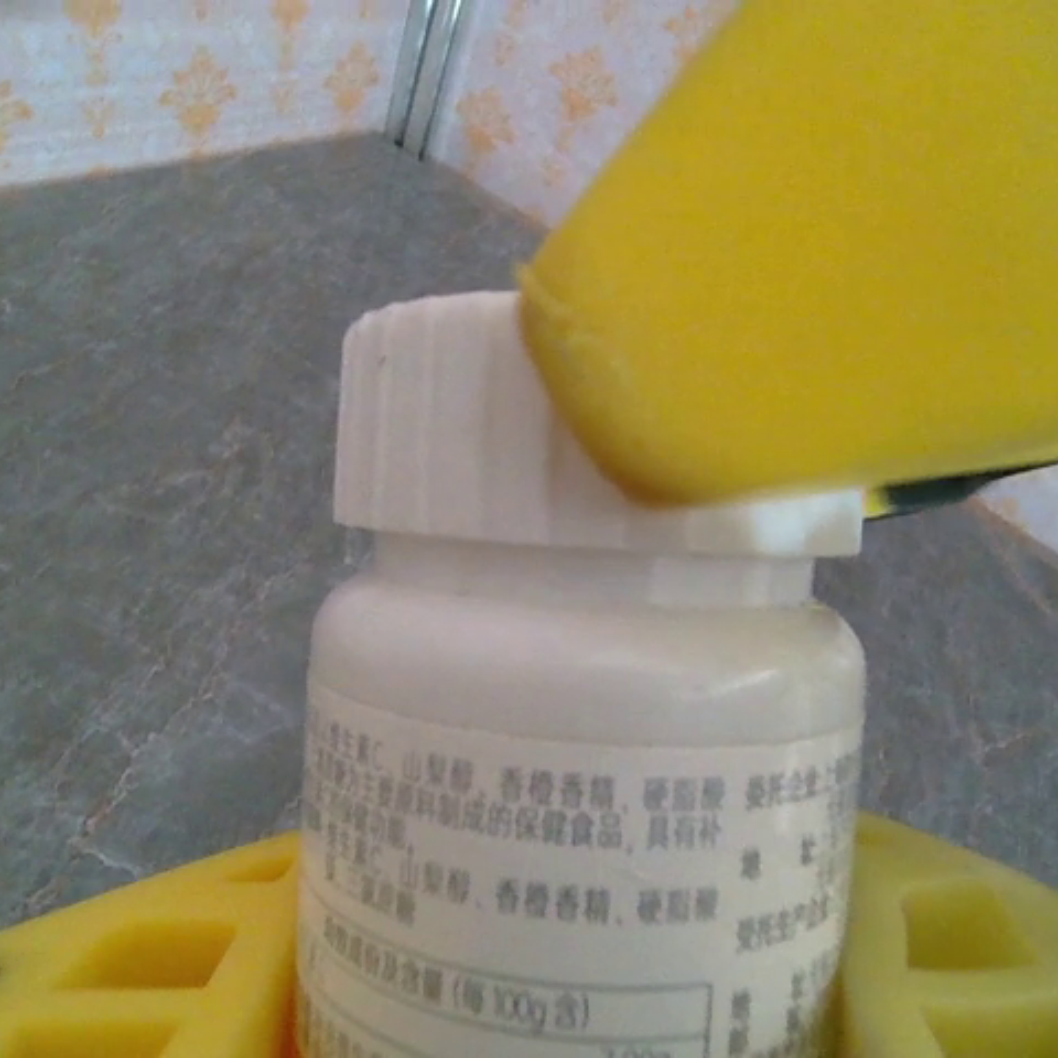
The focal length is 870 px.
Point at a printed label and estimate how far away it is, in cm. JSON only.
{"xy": [521, 898], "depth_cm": 5.4}
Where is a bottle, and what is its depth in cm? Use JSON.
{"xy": [578, 783], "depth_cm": 5.4}
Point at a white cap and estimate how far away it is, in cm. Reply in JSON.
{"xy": [457, 450], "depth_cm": 5.7}
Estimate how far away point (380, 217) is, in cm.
58.7
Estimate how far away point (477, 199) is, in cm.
66.0
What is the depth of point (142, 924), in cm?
6.8
